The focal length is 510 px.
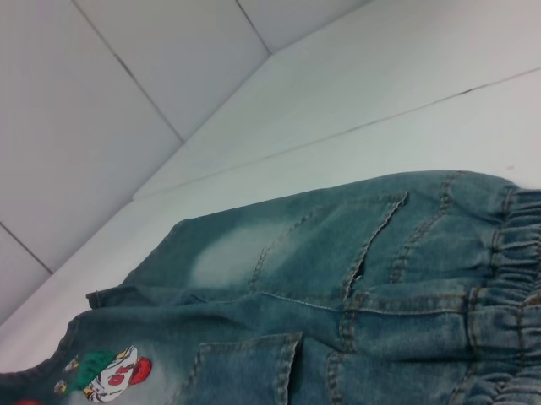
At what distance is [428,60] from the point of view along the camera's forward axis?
2.147 feet

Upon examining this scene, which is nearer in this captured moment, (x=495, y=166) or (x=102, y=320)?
(x=495, y=166)

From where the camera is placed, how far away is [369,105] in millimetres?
652

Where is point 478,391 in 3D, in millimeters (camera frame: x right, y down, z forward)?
(95, 88, 241)

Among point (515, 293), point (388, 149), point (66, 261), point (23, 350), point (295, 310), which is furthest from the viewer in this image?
point (66, 261)

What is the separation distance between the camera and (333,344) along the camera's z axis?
32.0 cm

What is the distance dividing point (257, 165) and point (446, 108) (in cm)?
29.3

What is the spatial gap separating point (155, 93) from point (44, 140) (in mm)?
262

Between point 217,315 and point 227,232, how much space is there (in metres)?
0.192

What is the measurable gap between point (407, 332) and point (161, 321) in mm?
252

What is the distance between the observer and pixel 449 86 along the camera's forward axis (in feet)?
1.817

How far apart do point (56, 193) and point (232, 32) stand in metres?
0.591

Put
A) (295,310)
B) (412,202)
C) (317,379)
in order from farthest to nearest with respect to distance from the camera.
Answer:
(412,202)
(295,310)
(317,379)

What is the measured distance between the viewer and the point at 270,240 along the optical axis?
511 mm

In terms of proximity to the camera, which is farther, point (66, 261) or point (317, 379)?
point (66, 261)

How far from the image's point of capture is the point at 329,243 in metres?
0.436

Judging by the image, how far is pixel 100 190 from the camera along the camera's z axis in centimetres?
100.3

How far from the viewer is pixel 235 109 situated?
111.8 cm

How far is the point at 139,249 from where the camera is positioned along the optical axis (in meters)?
0.747

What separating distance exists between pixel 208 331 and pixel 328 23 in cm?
96.3

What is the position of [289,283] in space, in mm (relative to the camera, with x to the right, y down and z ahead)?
(11, 67, 424)

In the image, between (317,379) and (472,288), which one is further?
(317,379)

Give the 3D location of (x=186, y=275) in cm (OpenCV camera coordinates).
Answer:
(-9.9, 8.0, 57.1)
